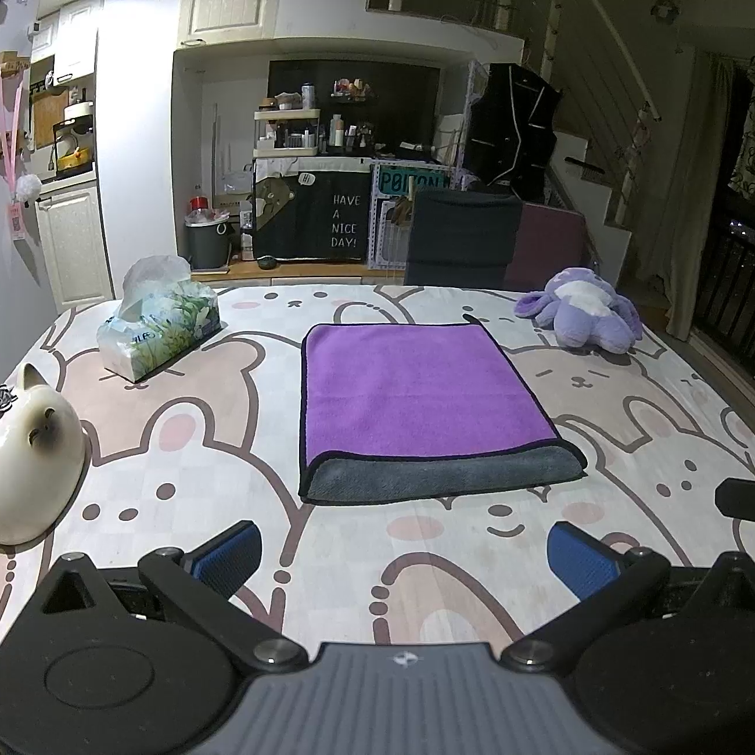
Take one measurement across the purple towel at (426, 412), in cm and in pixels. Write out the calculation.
True size: about 29.5 cm
Endpoints: (302, 414), (543, 412)
Size in pixels = sqrt((543 - 302)^2 + (414 - 412)^2) = 241 px
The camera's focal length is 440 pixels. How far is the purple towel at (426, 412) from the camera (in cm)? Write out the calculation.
Distance = focal length * true size / size in pixels = 440 * 29.5 / 241 = 53.9 cm
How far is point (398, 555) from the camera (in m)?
0.356
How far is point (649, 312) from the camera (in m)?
2.641
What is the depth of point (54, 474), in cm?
31.6
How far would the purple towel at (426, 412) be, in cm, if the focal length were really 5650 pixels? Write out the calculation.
Distance = focal length * true size / size in pixels = 5650 * 29.5 / 241 = 691.6 cm
